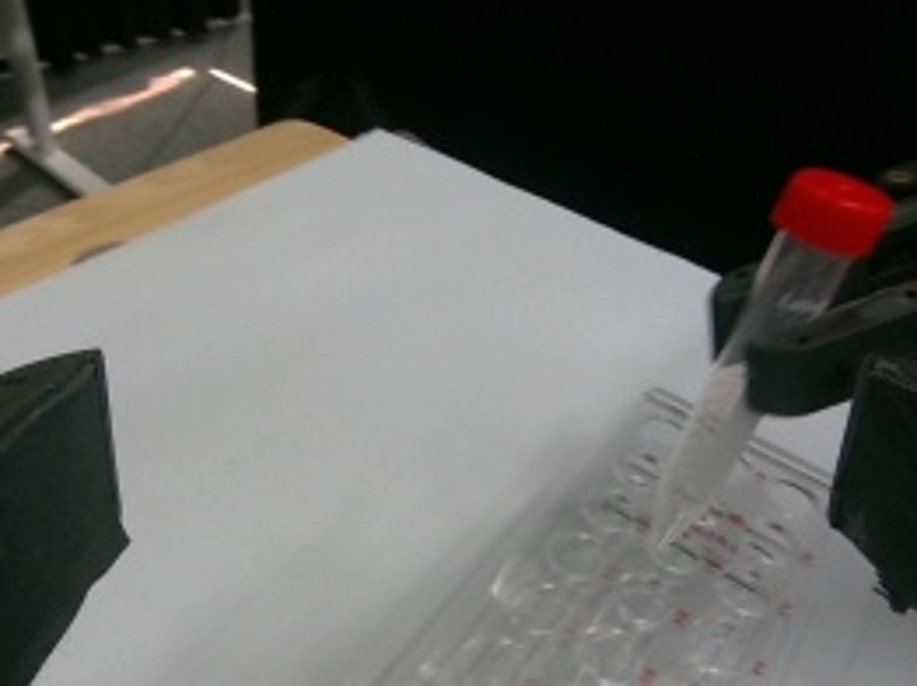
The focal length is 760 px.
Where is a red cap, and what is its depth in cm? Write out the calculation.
Location: (831, 208)
Edges: (782, 194), (885, 229)
Span in pixels = √((885 − 782)² + (229 − 194)²) = 109 px
Physical span ≈ 2.2 cm
Depth = focal length × physical span ÷ span in pixels = 760 × 2.2 ÷ 109 = 15.3 cm
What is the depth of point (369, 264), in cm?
48.0
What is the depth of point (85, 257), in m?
0.494
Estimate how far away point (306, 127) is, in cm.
66.4
